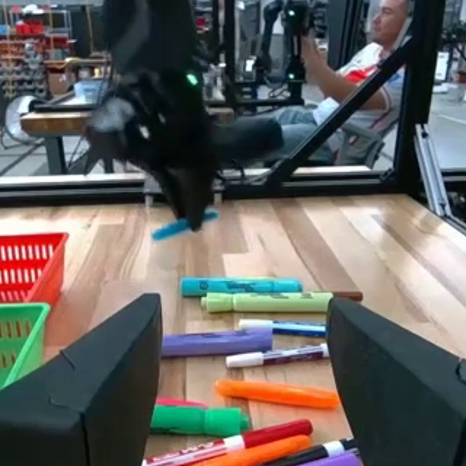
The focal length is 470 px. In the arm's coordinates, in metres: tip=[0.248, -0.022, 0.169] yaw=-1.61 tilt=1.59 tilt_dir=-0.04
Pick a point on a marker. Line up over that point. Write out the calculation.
Marker: pixel (160, 465)
Where the gripper would land: below the image
Offset right in the image ≈ -0.044 m
Offset up in the image ≈ 0.123 m
Image right, in the arm's axes = (cos(yaw), sin(yaw)) = (cos(-1.61), sin(-1.61)) = (-0.039, -0.999)
Image up, in the arm's axes = (-sin(yaw), cos(yaw)) = (0.999, -0.039)
Move = offset right × image right + offset up × image up = -0.044 × (-0.039, -0.999) + 0.123 × (0.999, -0.039) = (0.125, 0.039) m
Target = tip + move = (0.248, -0.022) + (0.125, 0.039) = (0.373, 0.017) m
Distance to move = √(0.125² + 0.039²) = 0.131 m
Lined up already (within 0.02 m)? 0.131 ≥ 0.02, so no
